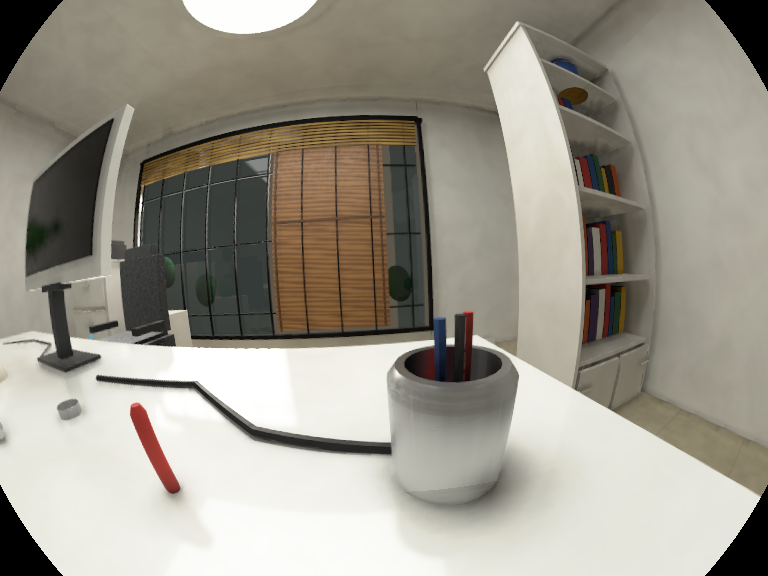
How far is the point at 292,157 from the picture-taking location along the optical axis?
2.510 meters

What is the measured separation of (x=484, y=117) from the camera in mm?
2756

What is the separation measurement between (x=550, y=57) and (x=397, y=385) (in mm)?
2357

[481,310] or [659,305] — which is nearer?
[659,305]

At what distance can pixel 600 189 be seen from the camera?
1.241 m

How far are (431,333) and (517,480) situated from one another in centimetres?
275.6

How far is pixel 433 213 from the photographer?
2.781 meters

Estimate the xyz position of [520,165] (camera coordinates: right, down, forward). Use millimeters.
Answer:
(881, -791, 1390)

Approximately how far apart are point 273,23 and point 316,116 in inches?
56.02

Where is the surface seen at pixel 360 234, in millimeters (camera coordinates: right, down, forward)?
(-243, -554, 2649)

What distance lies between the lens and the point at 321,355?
0.600 meters

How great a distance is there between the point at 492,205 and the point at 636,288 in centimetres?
194.5

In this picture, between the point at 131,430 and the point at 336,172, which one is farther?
the point at 336,172

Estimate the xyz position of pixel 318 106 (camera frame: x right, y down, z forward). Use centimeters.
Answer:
(-79.4, -220.1, 255.2)

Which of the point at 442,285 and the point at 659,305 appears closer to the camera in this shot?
the point at 659,305

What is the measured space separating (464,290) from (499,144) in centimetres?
198.7

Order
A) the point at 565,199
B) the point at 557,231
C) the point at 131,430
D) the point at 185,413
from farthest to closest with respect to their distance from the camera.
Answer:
1. the point at 557,231
2. the point at 565,199
3. the point at 185,413
4. the point at 131,430

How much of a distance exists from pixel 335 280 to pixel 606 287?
241.3 cm

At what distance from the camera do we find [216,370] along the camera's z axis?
47.3cm

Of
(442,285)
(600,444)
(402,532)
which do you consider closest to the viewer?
(402,532)

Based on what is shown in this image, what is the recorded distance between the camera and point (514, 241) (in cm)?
290.3

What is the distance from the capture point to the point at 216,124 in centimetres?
242.1

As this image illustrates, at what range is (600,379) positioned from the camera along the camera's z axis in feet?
3.489
